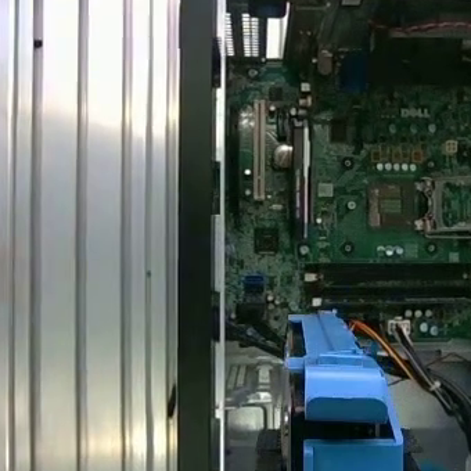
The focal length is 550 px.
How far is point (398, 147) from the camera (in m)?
0.490
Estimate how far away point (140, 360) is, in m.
0.489
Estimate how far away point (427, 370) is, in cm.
43.3
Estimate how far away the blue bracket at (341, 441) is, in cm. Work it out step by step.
Actual size ≈ 2.2 cm
Edge pixels: (303, 445), (400, 437)
Apparent size = sqrt((400 - 303)^2 + (445 - 437)^2) = 97 px
Distance = focal length * actual size / apparent size = 550 * 2.2 / 97 = 12.5 cm
